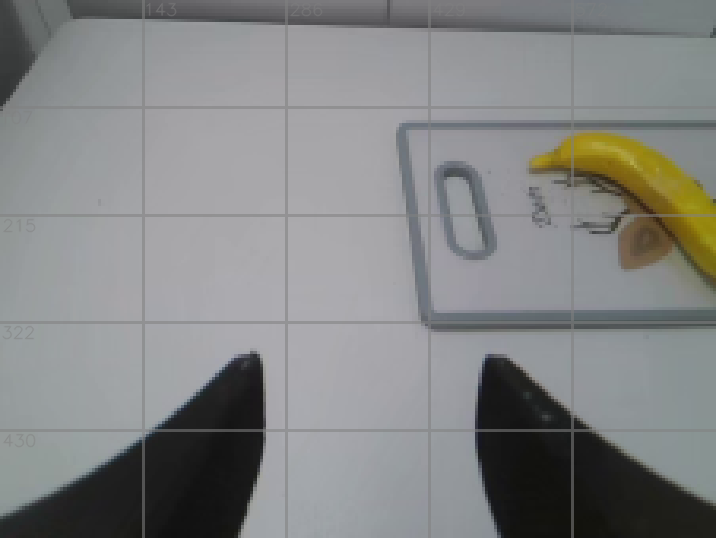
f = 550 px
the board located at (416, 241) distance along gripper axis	31.6 centimetres
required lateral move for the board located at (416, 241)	right
